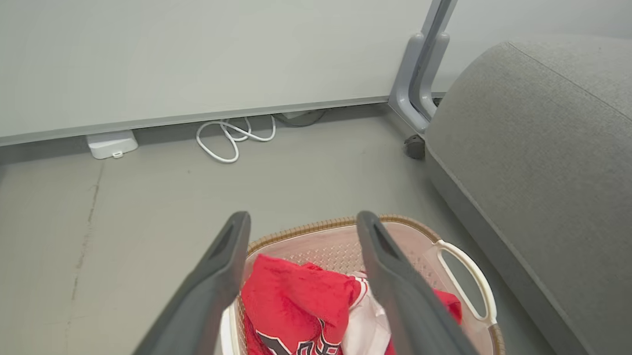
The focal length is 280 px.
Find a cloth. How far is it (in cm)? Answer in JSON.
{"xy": [314, 317], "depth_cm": 32.8}
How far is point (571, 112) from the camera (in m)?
0.340
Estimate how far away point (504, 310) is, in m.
0.494
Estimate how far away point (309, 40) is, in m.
0.588
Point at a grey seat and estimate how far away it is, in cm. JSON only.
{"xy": [557, 129], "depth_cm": 35.0}
